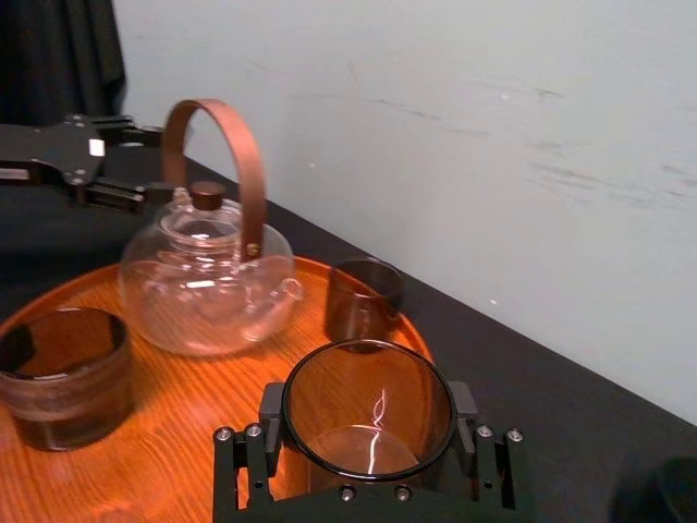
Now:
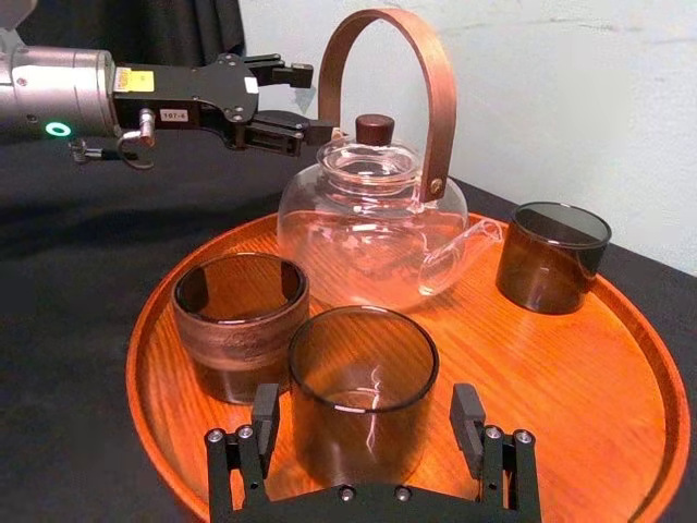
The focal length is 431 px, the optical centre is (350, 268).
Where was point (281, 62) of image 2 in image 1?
[132, 124]
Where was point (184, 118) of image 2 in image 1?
[24, 176]
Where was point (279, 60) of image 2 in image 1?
[130, 122]
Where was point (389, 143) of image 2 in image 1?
[220, 209]
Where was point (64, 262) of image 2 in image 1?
out of view
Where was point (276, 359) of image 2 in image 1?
[93, 406]
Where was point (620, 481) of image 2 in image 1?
hidden
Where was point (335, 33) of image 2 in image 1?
[173, 112]
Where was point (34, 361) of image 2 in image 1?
out of view
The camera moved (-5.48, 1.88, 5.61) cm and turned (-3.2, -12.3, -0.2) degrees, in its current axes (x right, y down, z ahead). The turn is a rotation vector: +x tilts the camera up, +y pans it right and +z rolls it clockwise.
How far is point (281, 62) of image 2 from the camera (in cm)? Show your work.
Same point in image 1: (132, 124)
Lens distortion: small
Corrected for the turn = (132, 124) rotated by (3.2, 12.3, 0.2) degrees = (236, 109)
Shift in y = 109 - 62 = 47 px
Pixels from centre = 109 - 268 = -159 px
Depth = (focal length · move down - pixels from centre · move ahead) / shift = (431 · 1.88 - (-159) · 5.61) / 47 = (810.28 - (-891.99)) / 47 = 1702.27 / 47 = 36.2 cm
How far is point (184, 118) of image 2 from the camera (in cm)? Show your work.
Same point in image 1: (24, 176)
Lens distortion: small
Corrected for the turn = (24, 176) rotated by (3.2, 12.3, 0.2) degrees = (148, 162)
Shift in y = 162 - 118 = 44 px
Pixels from centre = 162 - 268 = -106 px
Depth = (focal length · move down - pixels from centre · move ahead) / shift = (431 · 1.88 - (-106) · 5.61) / 44 = (810.28 - (-594.66)) / 44 = 1404.94 / 44 = 31.9 cm
